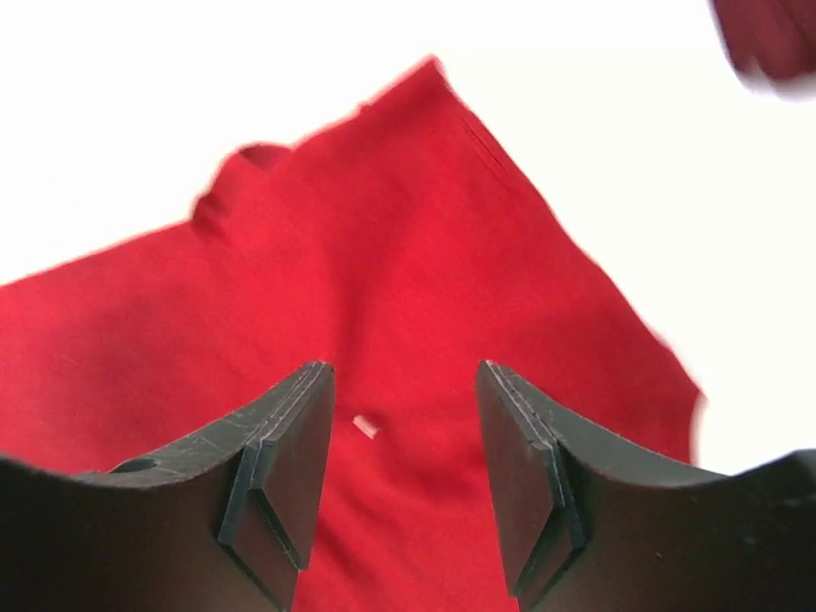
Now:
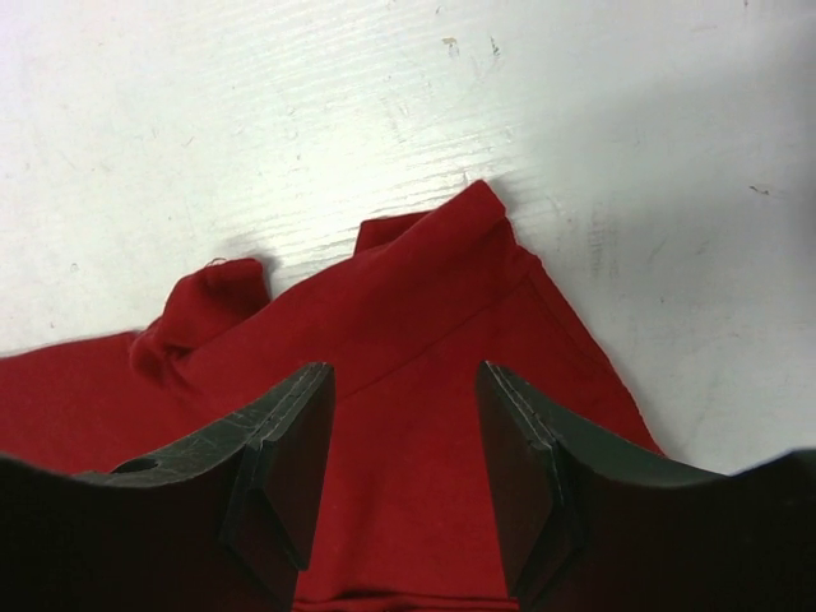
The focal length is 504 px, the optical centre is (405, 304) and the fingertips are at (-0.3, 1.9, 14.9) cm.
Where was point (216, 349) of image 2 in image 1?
[245, 209]
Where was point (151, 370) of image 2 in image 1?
[201, 226]
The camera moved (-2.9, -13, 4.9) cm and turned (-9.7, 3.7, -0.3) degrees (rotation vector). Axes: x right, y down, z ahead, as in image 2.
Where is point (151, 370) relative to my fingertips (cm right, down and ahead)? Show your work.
Match in image 1: (201, 226)
Lens distortion: small
Corrected for the turn = (201, 226) rotated by (9.7, -3.7, 0.3) degrees = (153, 130)
Shift in y = 130 - 370 = -240 px
Pixels from centre = 130 - 304 = -174 px
Depth = (focal length * move down - pixels from centre * move ahead) / shift = (504 * (-13) - (-174) * 4.9) / (-240) = (-6552 - (-852.6)) / (-240) = -5699.4 / (-240) = 23.7 cm
Right of the camera = (x - centre x) * depth / focal length = (151 - 405) * 23.7 / 504 = -11.9 cm
Down from the camera = (y - centre y) * depth / focal length = (370 - 304) * 23.7 / 504 = 3.1 cm
From the fingertips = (right, down, depth) - fingertips = (-11.9, 3.1, 23.7) - (-0.3, 1.9, 14.9) = (-11.6, 1.2, 8.8) cm
Between the fingers? no
